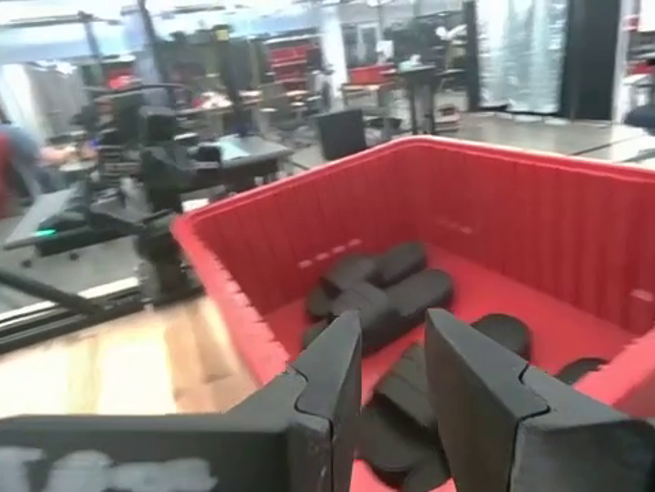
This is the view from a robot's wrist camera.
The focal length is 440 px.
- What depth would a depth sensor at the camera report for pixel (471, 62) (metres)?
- 5.42m.
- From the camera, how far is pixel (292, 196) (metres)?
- 0.69m.
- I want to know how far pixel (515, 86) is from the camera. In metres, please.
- 5.15m.
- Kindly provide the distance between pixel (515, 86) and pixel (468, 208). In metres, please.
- 5.23m.
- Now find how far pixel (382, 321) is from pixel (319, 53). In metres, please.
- 5.21m.
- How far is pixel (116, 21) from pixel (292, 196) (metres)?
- 4.61m.
